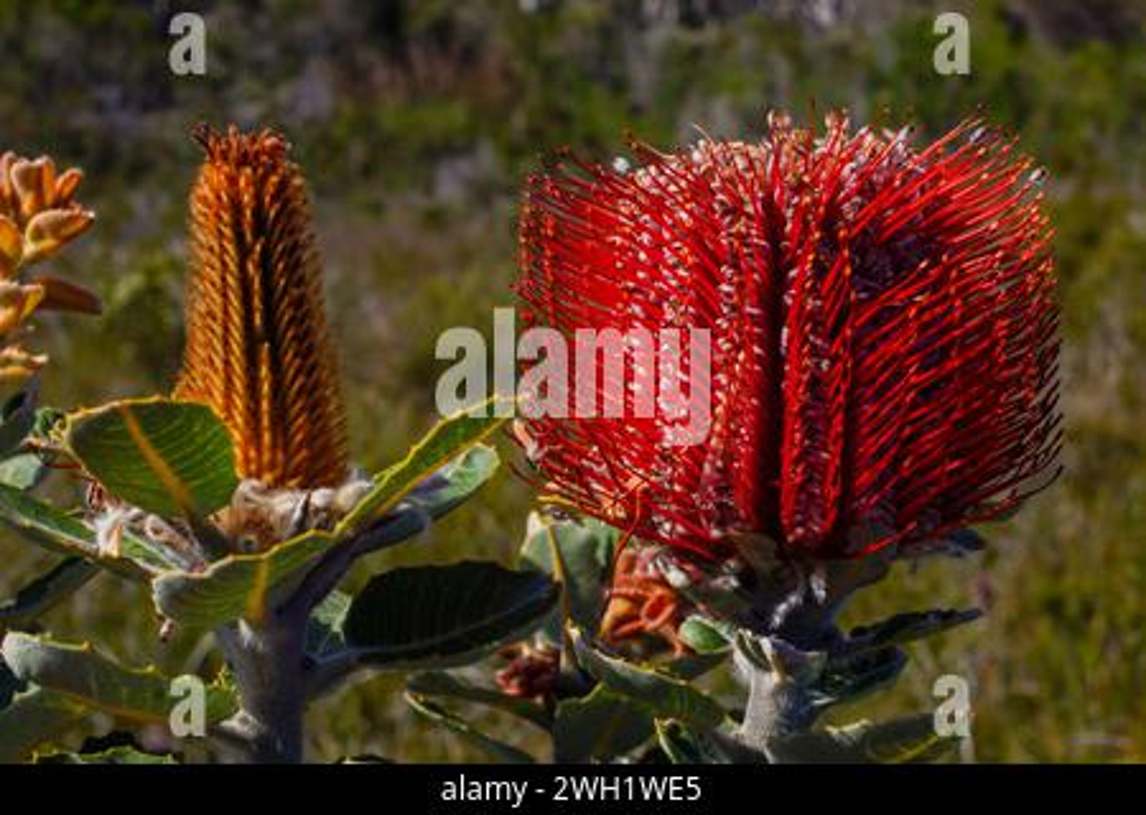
Length of the orange banksia flower spike at 261,314?
A. 14.0 centimetres B. 7.5 centimetres C. 26.1 centimetres
B
Give an estimate of the distance between the green leaf at 444,615 and the grey stem at 790,650.
A. 8.8 centimetres B. 17.7 centimetres
A
Wider than 1 centimetre? I mean the green leaf at 444,615.
A. No B. Yes
B
Find the true width of the orange banksia flower spike at 261,314.
A. 1.7 centimetres B. 2.8 centimetres C. 4.7 centimetres
B
Set the gripper width for the banksia cone at 811,334: how wide is it?
A. 5.8 centimetres B. 3.1 centimetres C. 1.7 centimetres D. 10.9 centimetres
D
How far back from the lens is the grey stem at 790,650?
A. 94.3 centimetres B. 49.6 centimetres
B
